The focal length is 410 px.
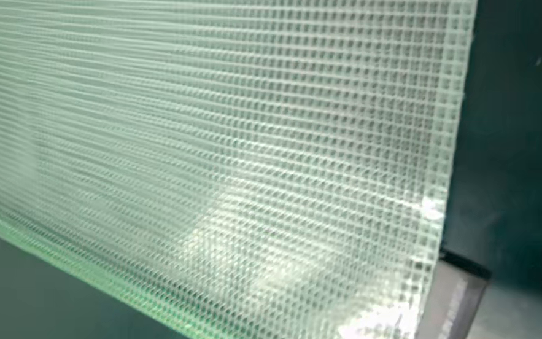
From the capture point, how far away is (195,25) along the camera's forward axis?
141mm

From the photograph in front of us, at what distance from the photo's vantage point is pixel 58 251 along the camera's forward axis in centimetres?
21.4

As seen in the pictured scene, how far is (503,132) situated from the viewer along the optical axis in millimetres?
104

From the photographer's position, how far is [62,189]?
0.205 metres

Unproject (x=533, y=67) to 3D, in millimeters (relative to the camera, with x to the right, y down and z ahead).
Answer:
(62, -23, 98)

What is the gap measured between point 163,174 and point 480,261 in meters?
0.115

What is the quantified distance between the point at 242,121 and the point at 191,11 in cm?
4.0

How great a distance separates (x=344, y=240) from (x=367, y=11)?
0.209 ft

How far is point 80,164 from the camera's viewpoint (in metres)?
0.192

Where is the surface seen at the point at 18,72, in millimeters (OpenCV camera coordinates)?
(-125, -45, 203)

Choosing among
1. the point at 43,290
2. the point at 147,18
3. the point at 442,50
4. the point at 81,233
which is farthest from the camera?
the point at 43,290

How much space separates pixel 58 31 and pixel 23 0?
1.08 inches

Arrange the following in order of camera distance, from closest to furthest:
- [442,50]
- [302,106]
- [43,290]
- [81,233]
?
[442,50] → [302,106] → [81,233] → [43,290]

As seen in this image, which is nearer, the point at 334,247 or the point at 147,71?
the point at 334,247

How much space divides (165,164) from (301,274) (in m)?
0.066

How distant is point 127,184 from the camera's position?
178 millimetres

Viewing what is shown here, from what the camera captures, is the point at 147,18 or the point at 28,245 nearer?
the point at 147,18

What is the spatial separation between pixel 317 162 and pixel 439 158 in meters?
0.037

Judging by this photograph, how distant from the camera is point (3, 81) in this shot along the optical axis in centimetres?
21.2

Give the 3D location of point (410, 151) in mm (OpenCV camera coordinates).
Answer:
(39, -5, 114)

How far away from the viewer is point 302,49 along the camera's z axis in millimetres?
124

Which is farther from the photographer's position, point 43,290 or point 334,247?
point 43,290

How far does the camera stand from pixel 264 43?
5.07 inches
